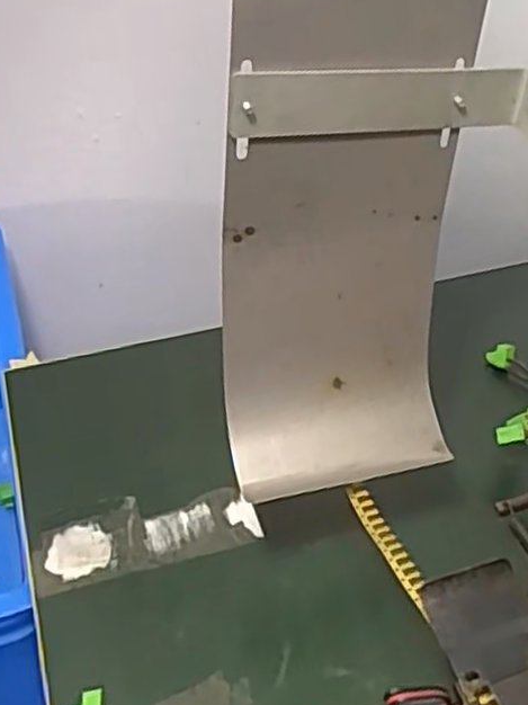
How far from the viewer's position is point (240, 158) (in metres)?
0.361

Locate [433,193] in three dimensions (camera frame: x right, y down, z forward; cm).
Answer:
(8.9, -8.3, 40.3)

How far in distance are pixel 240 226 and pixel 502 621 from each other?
21.3 centimetres

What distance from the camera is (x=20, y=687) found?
522 millimetres

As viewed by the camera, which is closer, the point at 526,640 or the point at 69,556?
the point at 526,640

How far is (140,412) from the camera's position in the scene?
0.601m

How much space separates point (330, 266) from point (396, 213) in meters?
0.044

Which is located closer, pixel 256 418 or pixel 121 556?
pixel 256 418

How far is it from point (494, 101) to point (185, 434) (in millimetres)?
331

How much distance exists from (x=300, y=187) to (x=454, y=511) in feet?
0.826

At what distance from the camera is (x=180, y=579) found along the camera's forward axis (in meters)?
0.475

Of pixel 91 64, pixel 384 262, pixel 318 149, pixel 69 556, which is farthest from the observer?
pixel 91 64

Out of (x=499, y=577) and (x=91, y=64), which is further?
(x=91, y=64)

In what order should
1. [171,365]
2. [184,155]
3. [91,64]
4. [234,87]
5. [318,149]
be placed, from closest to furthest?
1. [234,87]
2. [318,149]
3. [171,365]
4. [91,64]
5. [184,155]

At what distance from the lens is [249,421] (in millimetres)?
423

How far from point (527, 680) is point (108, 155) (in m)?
0.613

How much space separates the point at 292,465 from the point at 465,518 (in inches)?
5.98

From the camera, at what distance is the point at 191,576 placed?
1.564 feet

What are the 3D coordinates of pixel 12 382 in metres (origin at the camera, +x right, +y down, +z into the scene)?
(-0.176, 0.018, 0.599)

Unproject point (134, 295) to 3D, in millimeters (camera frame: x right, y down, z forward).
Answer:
(-146, -69, 943)

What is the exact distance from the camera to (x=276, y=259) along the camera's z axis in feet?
1.322

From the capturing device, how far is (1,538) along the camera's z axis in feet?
2.595

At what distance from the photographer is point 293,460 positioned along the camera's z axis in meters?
0.433
